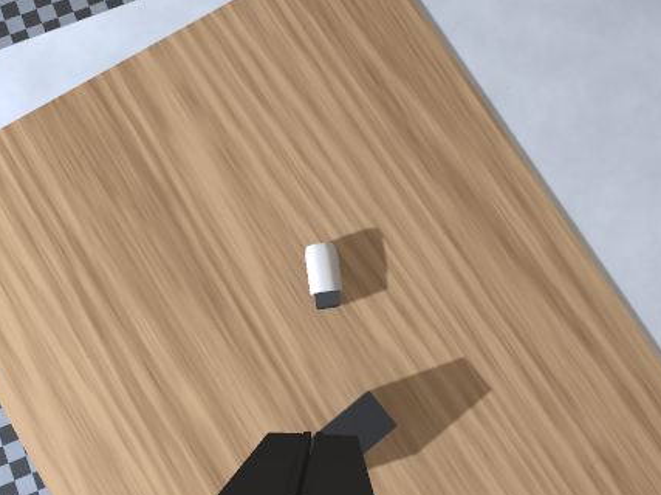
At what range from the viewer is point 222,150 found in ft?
1.646

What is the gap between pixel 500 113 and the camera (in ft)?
1.665

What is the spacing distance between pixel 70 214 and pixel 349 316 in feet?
0.712

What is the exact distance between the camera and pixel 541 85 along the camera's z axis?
512 millimetres

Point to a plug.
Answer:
[324,274]

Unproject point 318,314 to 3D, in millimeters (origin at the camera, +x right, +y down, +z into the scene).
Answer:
(-9, 49, 474)

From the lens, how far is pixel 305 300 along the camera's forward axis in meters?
0.476

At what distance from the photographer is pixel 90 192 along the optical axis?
49.6 centimetres

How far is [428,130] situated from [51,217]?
0.285 m

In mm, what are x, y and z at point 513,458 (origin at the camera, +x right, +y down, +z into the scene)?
(128, 148, 450)

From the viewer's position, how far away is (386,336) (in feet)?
1.541

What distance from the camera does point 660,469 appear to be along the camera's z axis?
446mm

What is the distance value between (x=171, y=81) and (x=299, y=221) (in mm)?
147

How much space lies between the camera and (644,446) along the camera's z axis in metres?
0.450

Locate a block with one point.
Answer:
(361, 423)
